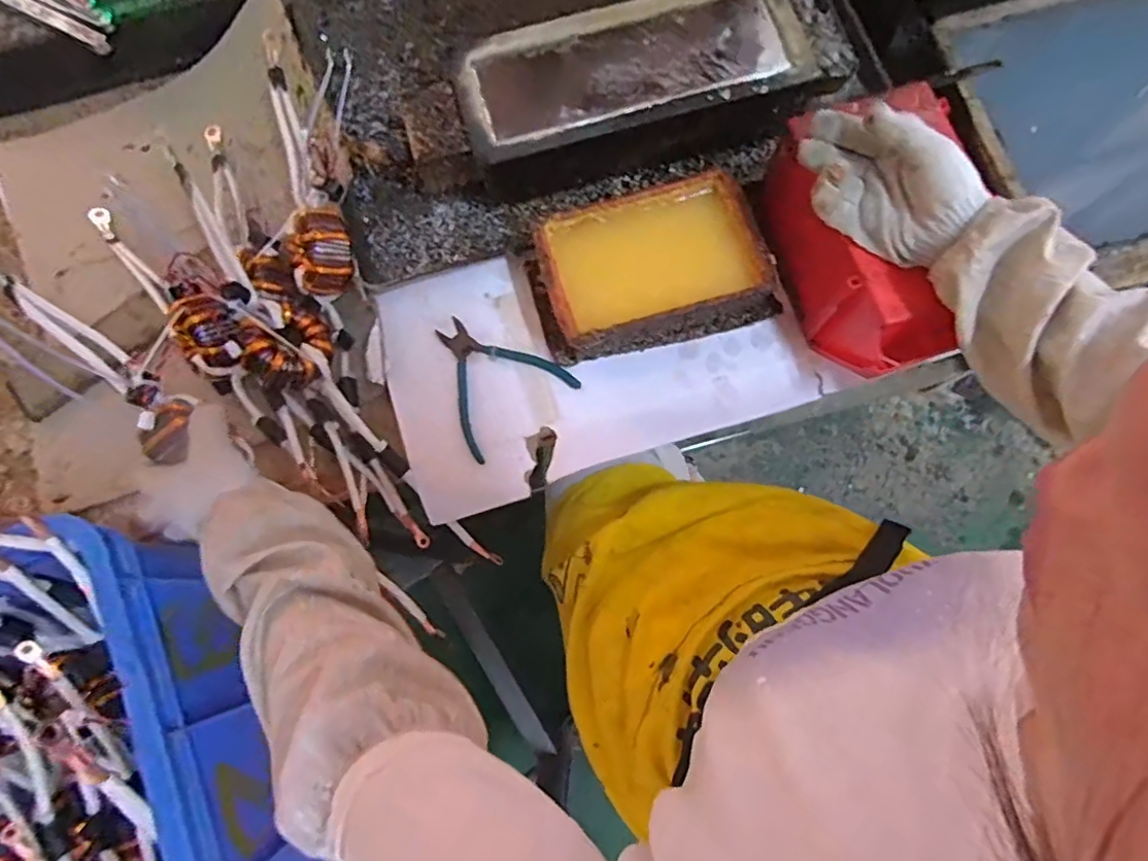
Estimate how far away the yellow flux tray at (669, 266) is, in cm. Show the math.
Opposite edges: (534, 303), (763, 239)
Physical size across the view ≈ 23.0 cm
Size in the image = √((763 − 534)² + (303 − 239)²) = 238 px
Focal length ≈ 590 px
Depth = focal length × physical size ÷ size in the image = 590 × 23.0 ÷ 238 = 57.0 cm
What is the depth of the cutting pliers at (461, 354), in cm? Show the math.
Opposite edges: (436, 331), (580, 388)
Physical size across the view ≈ 15.4 cm
Size in the image = √((580 − 436)² + (388 − 331)²) = 155 px
Depth = focal length × physical size ÷ size in the image = 590 × 15.4 ÷ 155 = 58.6 cm
